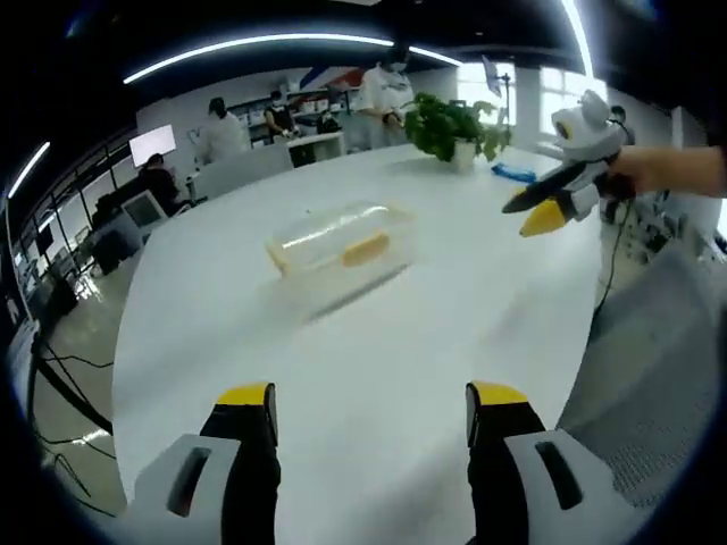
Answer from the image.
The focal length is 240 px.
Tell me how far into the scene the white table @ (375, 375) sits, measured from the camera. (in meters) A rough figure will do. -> 0.21 m
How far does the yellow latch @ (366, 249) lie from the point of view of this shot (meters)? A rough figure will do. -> 0.27 m
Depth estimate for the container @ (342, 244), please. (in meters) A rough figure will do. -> 0.27 m
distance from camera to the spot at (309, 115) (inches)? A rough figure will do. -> 167 in
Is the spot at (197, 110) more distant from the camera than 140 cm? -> Yes
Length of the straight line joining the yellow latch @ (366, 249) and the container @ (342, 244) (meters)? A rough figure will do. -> 0.03 m
